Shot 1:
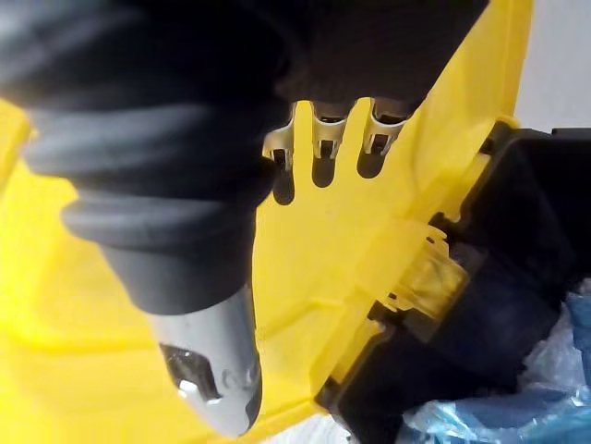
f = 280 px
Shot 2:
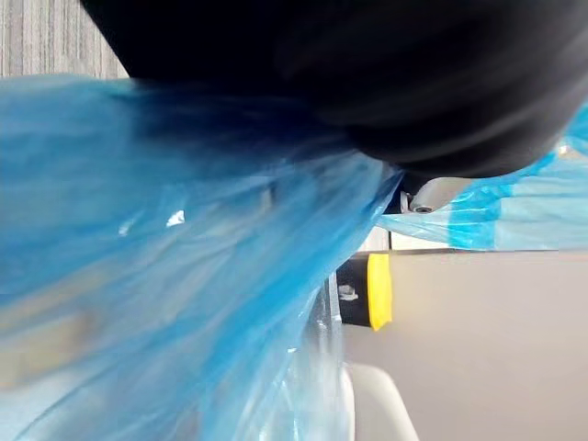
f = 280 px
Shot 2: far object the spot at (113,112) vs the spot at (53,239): spot at (53,239)
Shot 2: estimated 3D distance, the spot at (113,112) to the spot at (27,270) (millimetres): 110
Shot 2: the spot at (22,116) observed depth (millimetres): 170
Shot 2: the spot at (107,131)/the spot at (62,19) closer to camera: spot at (107,131)
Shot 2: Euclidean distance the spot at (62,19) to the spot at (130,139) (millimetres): 700
